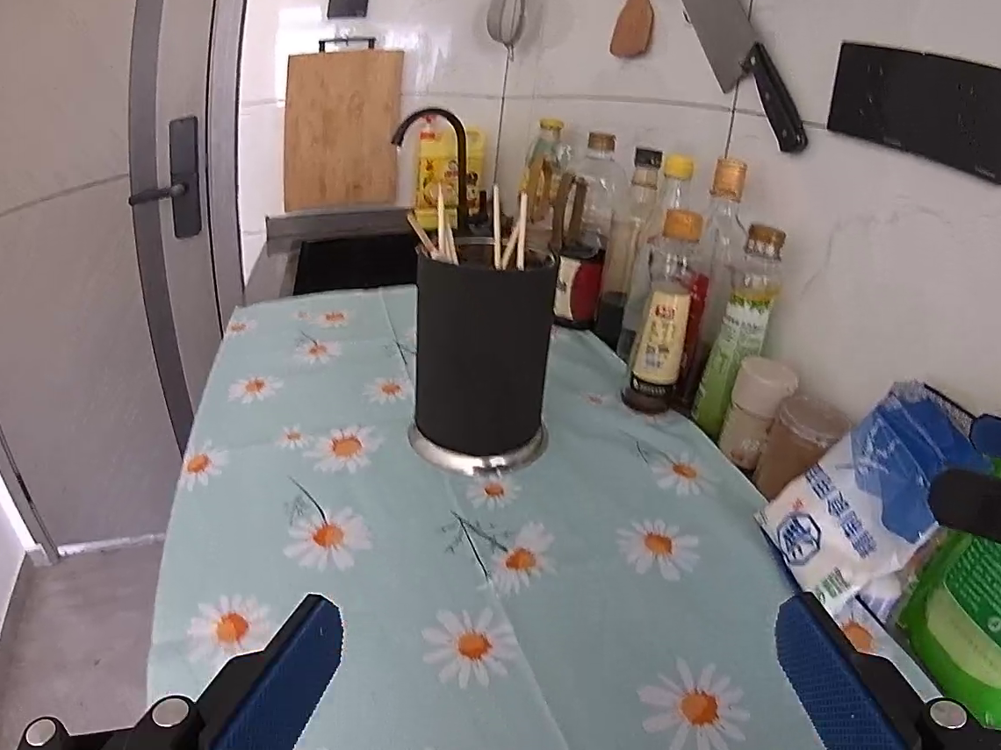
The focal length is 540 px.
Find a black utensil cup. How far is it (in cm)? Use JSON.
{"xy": [483, 319], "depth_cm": 36.7}
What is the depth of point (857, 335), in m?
0.404
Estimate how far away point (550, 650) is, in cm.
30.0
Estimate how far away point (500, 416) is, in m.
0.418
